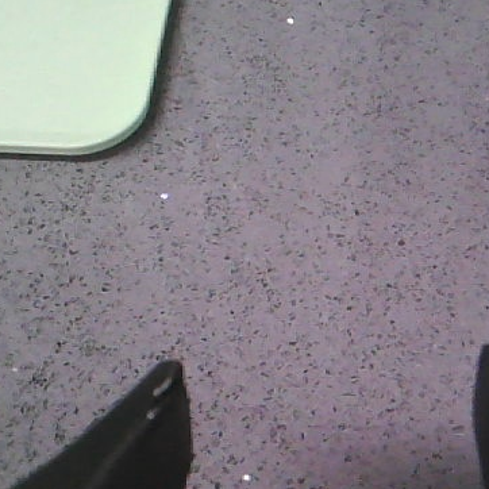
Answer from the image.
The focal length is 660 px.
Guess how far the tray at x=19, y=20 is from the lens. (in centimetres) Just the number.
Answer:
38.4
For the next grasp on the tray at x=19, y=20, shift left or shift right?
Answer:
left
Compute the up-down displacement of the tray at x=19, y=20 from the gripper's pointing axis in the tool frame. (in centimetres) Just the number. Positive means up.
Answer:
4.3
